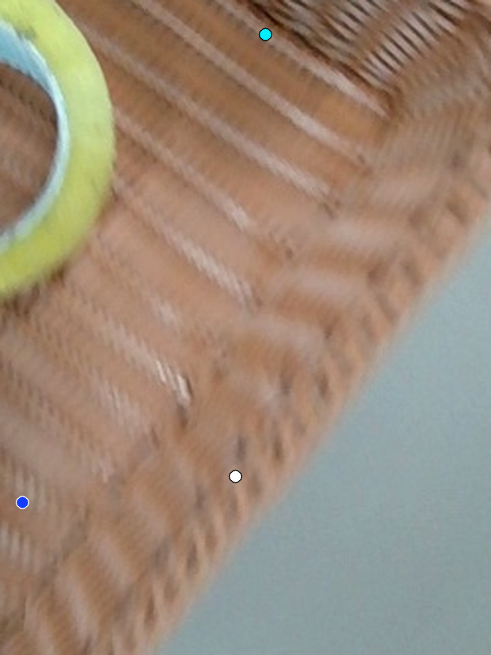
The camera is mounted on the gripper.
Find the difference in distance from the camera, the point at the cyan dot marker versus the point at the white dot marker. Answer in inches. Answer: 2.1 inches
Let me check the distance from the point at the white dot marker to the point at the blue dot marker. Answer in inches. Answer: 4.0 inches
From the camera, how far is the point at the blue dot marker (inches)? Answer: 11.7 inches
